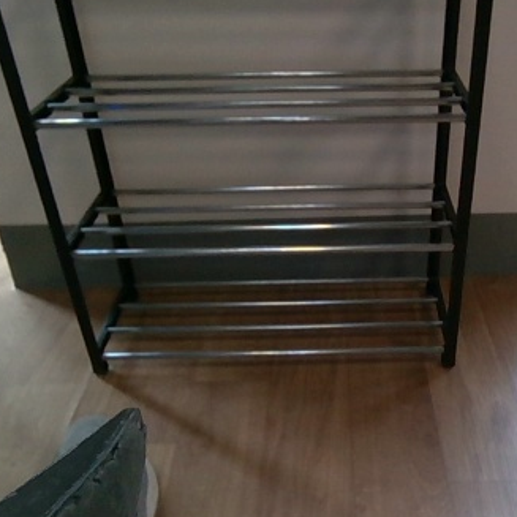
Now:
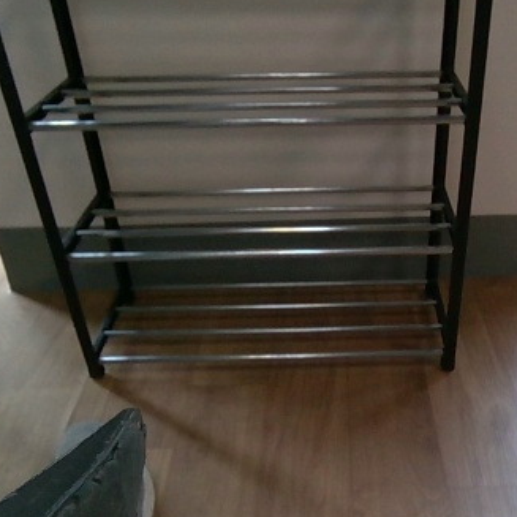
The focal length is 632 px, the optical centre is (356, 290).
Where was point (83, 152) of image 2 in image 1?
[87, 150]
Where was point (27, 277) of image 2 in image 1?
[31, 274]
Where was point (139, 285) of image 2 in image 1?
[143, 282]
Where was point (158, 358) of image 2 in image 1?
[162, 354]
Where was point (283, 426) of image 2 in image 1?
[285, 421]
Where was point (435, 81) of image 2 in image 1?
[436, 80]
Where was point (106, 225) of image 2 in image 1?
[110, 222]
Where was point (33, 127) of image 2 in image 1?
[39, 125]
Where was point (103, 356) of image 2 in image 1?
[107, 352]
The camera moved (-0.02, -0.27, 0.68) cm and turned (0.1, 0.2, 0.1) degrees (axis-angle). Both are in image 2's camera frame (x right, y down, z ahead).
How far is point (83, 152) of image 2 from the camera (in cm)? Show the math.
Same point in image 1: (87, 150)
Lens distortion: small
Corrected for the turn = (87, 150) rotated by (-0.1, -0.2, -0.1) degrees = (84, 151)
Parallax in x = 84 - 83 = 1 px, too small to triangulate
Depth ≈ 92.0 cm
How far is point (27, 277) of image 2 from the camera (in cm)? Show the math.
Same point in image 1: (31, 274)
Lens distortion: small
Corrected for the turn = (31, 274) rotated by (-0.1, -0.2, -0.1) degrees = (28, 276)
Parallax in x = 28 - 27 = 1 px, too small to triangulate
Depth ≈ 102.1 cm
